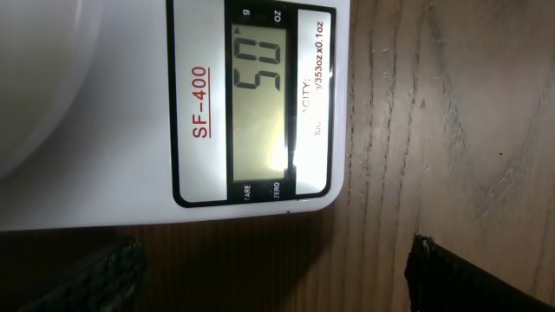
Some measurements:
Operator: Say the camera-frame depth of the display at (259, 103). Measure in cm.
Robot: It's about 9.6 centimeters away.
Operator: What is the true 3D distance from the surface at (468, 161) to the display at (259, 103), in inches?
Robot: 4.2 inches or so.
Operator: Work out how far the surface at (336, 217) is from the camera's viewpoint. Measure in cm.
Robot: 12.6 centimeters or so.
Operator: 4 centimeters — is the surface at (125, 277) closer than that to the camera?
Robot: No
